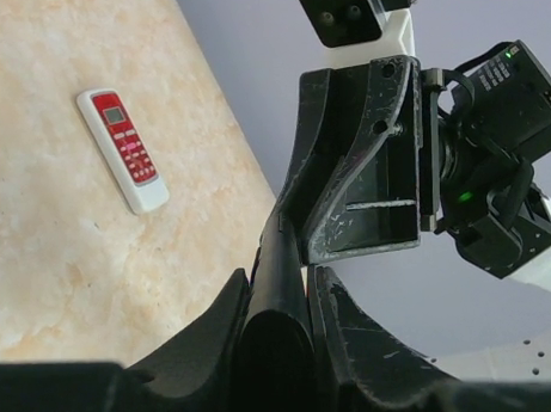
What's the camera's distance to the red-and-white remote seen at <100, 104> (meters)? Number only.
0.515
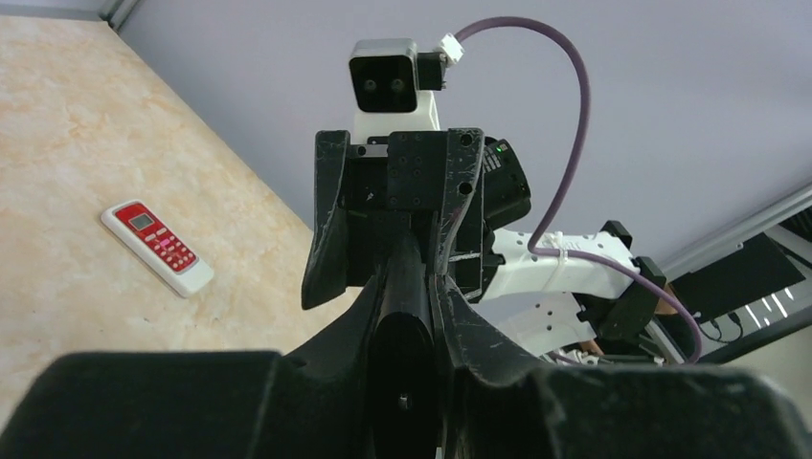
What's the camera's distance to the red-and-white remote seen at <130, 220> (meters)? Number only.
0.475
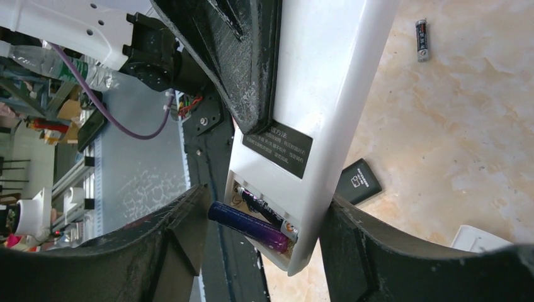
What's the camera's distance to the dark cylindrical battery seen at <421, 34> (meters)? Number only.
0.270
